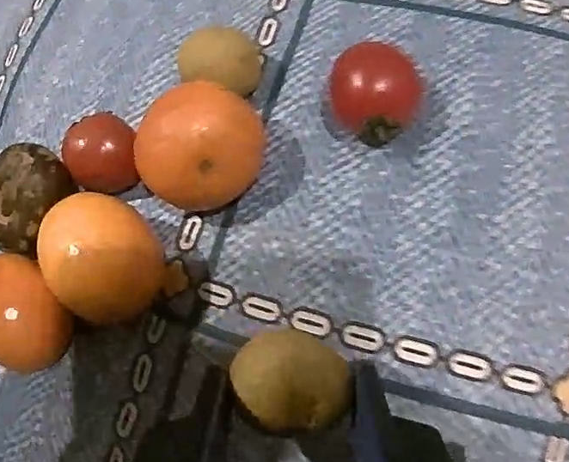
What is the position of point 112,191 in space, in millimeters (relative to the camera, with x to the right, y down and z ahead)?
(-60, -14, 178)

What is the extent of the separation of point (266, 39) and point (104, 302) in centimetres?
11.2

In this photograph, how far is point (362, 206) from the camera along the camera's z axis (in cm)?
16.1

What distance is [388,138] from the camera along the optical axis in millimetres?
162

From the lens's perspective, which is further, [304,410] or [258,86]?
[258,86]

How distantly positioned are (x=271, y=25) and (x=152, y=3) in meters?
0.058

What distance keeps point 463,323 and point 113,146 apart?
0.405ft

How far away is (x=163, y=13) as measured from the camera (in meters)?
0.205

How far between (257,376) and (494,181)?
94 millimetres

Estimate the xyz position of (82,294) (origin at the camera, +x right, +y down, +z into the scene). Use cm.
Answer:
(-5.9, 1.8, 14.6)

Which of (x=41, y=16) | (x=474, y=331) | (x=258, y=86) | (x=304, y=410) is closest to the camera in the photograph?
(x=304, y=410)

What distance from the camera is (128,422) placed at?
0.517 ft

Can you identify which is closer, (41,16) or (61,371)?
(61,371)

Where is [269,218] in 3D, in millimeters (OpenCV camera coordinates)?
(-5, -4, 167)

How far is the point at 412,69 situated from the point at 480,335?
0.080 metres

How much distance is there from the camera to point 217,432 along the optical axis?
0.093 m

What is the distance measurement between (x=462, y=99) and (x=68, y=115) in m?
0.154

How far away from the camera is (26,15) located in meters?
0.227

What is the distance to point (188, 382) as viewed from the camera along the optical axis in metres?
0.157

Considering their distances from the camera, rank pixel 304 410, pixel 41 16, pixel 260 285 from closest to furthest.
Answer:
pixel 304 410 → pixel 260 285 → pixel 41 16

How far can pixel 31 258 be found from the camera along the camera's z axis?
0.175 meters

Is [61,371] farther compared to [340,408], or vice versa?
[61,371]

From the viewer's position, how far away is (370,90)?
0.488ft
